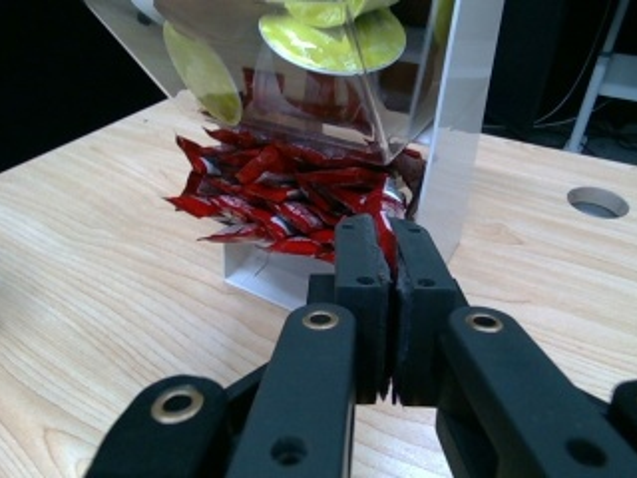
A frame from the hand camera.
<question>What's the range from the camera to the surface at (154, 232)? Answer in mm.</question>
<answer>379 mm</answer>
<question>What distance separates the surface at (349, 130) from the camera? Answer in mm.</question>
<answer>177 mm</answer>
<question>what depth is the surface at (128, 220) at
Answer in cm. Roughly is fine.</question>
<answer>40 cm</answer>
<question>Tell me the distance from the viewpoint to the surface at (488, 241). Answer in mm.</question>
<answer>336 mm</answer>
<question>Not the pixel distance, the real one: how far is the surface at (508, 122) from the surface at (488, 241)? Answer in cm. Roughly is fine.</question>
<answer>140 cm</answer>
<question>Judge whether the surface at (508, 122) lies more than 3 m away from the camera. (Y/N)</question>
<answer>N</answer>
